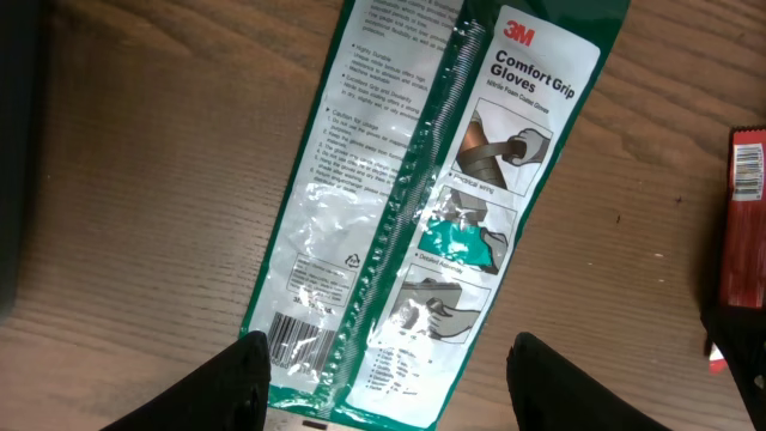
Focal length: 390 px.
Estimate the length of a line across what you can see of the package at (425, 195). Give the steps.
Real span ≈ 13.2 cm
Endpoints: (298, 156), (522, 226)
Span in pixels = √((522 - 298)² + (226 - 156)²) = 235 px
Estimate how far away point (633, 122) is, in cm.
22.1
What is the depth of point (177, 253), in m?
0.223
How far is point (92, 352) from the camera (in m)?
0.234
